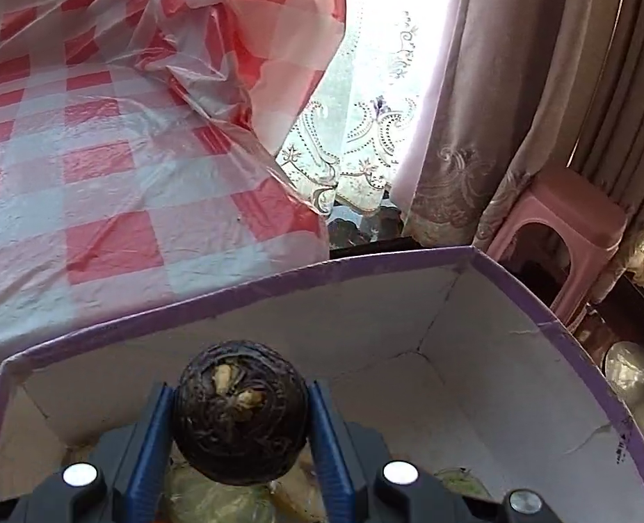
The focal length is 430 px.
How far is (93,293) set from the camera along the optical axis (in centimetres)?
20.3

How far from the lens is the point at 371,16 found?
86.1 cm

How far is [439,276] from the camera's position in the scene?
0.947ft

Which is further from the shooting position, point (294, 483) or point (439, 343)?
point (439, 343)

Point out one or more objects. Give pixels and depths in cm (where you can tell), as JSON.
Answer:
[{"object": "pink stool", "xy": [558, 220], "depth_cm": 91.9}, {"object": "open purple box", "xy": [613, 409]}]

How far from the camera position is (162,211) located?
262mm

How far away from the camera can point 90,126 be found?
339 millimetres

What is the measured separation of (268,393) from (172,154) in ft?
0.860

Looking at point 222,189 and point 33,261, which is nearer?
point 33,261

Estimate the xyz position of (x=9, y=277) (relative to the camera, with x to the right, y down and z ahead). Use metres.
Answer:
(-0.178, 0.007, 0.199)

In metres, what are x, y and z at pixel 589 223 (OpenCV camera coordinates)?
(0.640, -0.097, 0.872)

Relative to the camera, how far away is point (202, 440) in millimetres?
98

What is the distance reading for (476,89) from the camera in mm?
888

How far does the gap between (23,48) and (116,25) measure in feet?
0.513

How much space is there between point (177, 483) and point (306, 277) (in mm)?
135

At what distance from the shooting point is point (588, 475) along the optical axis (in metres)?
0.218

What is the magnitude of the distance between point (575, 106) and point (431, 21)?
49.2cm

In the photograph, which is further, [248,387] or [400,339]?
[400,339]
